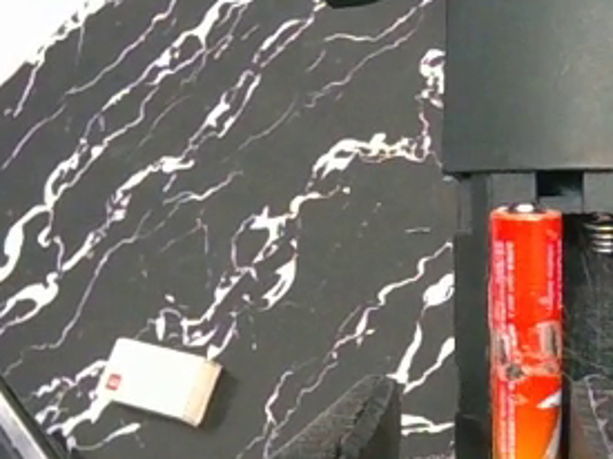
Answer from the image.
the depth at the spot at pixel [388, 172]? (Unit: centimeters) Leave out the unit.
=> 50.5
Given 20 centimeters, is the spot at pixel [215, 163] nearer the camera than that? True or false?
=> false
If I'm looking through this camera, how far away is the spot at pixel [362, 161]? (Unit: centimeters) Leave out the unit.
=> 51.7
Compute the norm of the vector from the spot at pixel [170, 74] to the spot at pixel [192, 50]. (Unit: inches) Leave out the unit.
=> 0.8
